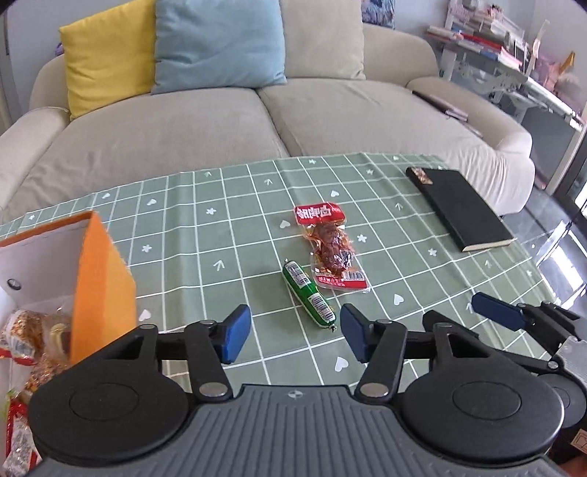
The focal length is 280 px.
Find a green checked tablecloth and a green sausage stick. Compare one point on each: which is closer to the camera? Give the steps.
Green checked tablecloth: pixel (220, 235), depth ≈ 34.3 cm
Green sausage stick: pixel (309, 295), depth ≈ 26.9 cm
Comparison: 26.9 < 34.3
Closer to the camera: green sausage stick
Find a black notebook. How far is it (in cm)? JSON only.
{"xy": [458, 209], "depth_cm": 40.5}
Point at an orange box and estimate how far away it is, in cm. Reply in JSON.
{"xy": [102, 279], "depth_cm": 19.1}
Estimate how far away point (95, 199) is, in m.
0.38
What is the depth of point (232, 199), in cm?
39.0
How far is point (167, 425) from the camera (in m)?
0.04
